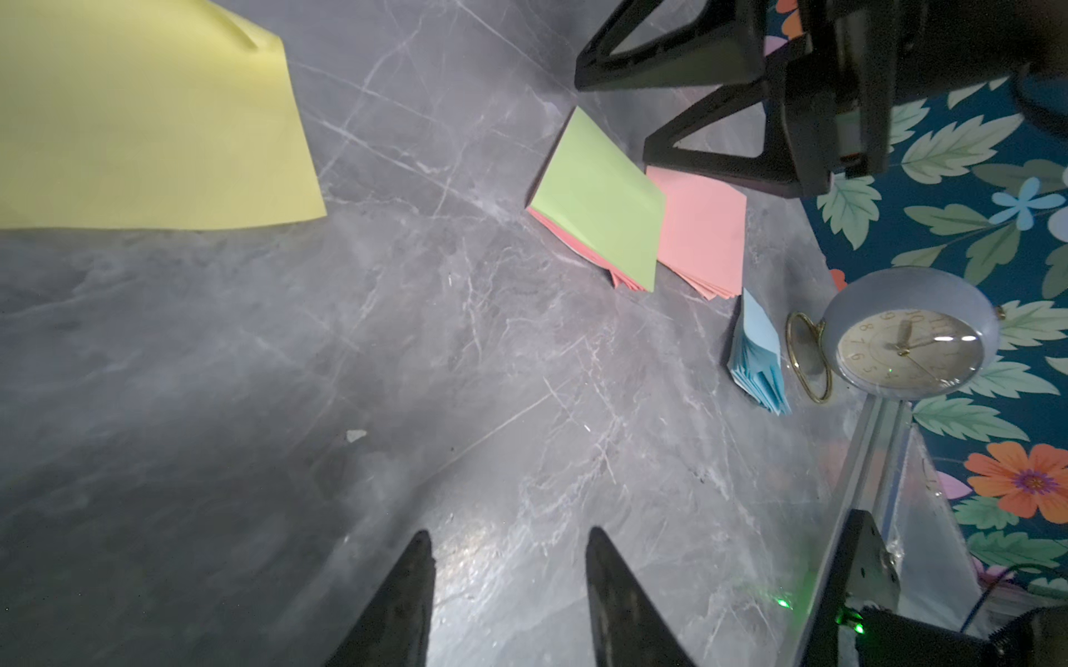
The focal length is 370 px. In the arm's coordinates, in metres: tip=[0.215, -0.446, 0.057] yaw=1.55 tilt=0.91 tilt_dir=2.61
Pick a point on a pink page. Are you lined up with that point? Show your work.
Pink page: at (702, 232)
Where the gripper would land if lowered vertically: (452, 523)
Error right in the picture ≈ 0.164 m
Error up in the picture ≈ 0.152 m
Picture right, in the arm's axes = (cos(yaw), sin(yaw)) = (cos(1.55), sin(1.55)) = (0.021, 1.000)
Picture up, in the arm's axes = (-sin(yaw), cos(yaw)) = (-1.000, 0.021)
Move = error right × picture right + error up × picture up = 0.164 × (0.021, 1.000) + 0.152 × (-1.000, 0.021) = (-0.149, 0.167) m
Goal = tip + move = (0.215, -0.446) + (-0.149, 0.167) = (0.066, -0.279) m
Distance to move = √((-0.149)² + 0.167²) = 0.224 m
Lined up (within 0.02 m)? 0.224 ≥ 0.02, so no
